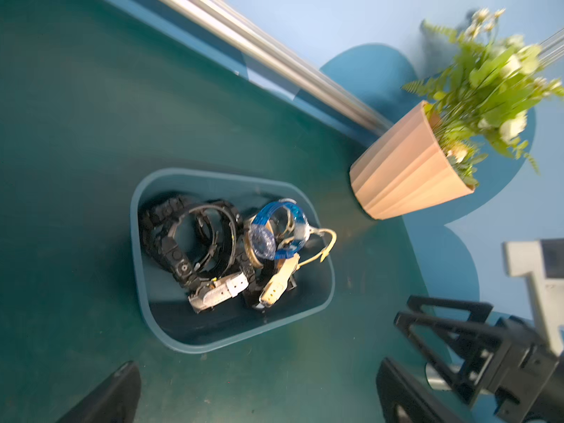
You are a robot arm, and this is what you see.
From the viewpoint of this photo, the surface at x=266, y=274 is 293 millimetres away.
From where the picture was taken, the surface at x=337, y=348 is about 363 millimetres away.
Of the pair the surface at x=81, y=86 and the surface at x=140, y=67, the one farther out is the surface at x=140, y=67.
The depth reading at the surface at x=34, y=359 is 154 millimetres.
